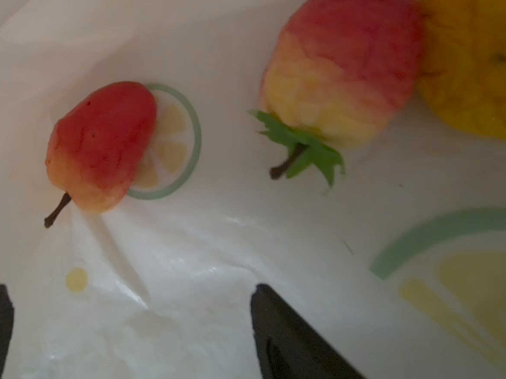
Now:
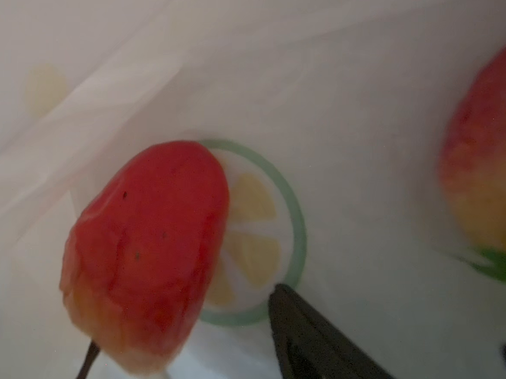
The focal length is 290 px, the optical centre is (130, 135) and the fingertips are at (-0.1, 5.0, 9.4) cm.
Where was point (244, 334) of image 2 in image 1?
[163, 202]
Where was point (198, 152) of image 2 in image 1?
[139, 87]
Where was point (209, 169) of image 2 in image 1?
[144, 95]
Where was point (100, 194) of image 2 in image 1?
[74, 106]
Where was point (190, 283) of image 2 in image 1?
[123, 150]
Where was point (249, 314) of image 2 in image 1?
[167, 190]
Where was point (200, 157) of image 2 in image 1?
[139, 89]
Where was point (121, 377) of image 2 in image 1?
[81, 233]
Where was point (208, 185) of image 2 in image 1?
[142, 102]
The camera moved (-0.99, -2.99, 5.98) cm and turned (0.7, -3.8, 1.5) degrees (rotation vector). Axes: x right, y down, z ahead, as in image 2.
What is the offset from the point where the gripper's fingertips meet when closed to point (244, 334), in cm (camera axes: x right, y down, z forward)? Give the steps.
Same point in image 1: (163, 202)
Lens distortion: small
Corrected for the turn = (163, 202) rotated by (-0.7, 3.8, -1.5) degrees = (185, 205)
Shift in y = 205 − 334 = -129 px
Pixels from centre = 205 − 135 = 70 px
Depth = (focal length × move down − pixels from centre × move ahead) / shift = (290 × (-2.99) − 70 × 5.98) / (-129) = (-867.1 − 418.6) / (-129) = -1285.7 / (-129) = 10.0 cm
Right of the camera ≈ 3.9 cm
Down from the camera ≈ 6.5 cm
From the fingertips = (right, down, depth) − fingertips = (3.9, 6.5, 10.0) − (-0.1, 5.0, 9.4) = (4.0, 1.5, 0.6) cm
Between the fingers? maybe
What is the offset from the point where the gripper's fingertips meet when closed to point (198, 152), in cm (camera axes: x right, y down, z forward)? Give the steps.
Same point in image 1: (139, 87)
Lens distortion: small, but non-square pixels can throw off triangulation
Depth ≈ 11.5 cm
Right of the camera = (x − centre x) × depth / focal length = (198 − 130) × 11.5 / 290 = 2.7 cm
Down from the camera = (y − centre y) × depth / focal length = (152 − 135) × 11.5 / 290 = 0.7 cm
From the fingertips = (right, down, depth) − fingertips = (2.7, 0.7, 11.5) − (-0.1, 5.0, 9.4) = (2.8, -4.3, 2.1) cm
Between the fingers? no
